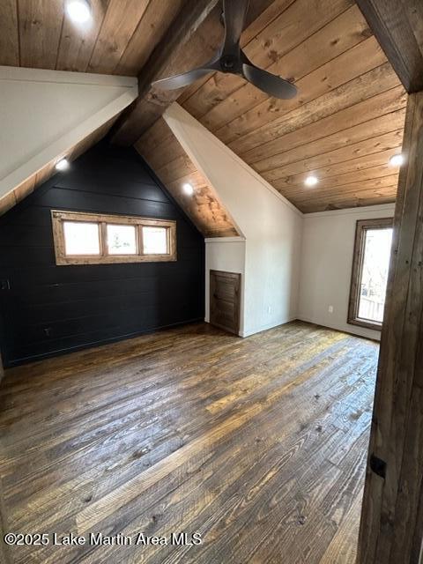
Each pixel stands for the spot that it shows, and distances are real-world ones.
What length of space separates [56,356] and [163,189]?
9.45 ft

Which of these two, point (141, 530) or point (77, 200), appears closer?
point (141, 530)

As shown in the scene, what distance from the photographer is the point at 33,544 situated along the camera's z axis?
3.94 feet

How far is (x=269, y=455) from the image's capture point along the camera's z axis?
67.4 inches

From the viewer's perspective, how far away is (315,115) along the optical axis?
2.28 m

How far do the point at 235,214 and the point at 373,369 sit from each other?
104 inches

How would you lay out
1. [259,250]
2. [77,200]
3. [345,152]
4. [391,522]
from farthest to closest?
[259,250] → [77,200] → [345,152] → [391,522]

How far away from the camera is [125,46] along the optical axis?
5.69 feet

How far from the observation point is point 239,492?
145 cm

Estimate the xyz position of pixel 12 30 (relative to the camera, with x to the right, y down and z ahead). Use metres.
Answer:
(-1.13, -1.43, 1.35)

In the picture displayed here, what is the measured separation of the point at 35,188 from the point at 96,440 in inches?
110

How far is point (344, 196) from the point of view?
360 cm

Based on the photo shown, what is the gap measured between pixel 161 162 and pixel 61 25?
2.00 m

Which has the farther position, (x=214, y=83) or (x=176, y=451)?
(x=214, y=83)

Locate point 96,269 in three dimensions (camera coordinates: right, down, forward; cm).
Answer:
(-164, -18, 340)

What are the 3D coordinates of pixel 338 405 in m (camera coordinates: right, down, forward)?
(1.21, 1.17, 2.26)

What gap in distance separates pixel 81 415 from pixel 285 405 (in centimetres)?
185

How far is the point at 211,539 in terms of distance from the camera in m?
1.23

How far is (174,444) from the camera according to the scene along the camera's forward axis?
1.79m

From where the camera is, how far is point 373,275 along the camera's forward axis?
387 cm

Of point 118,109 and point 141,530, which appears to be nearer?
point 141,530

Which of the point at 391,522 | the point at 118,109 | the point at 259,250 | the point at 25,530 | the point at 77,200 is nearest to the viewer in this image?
the point at 391,522

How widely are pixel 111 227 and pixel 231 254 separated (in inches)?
74.7
